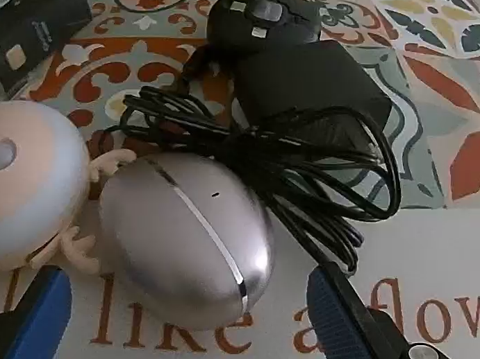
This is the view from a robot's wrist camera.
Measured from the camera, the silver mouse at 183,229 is 13 cm away.
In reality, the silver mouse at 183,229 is 6 cm wide.
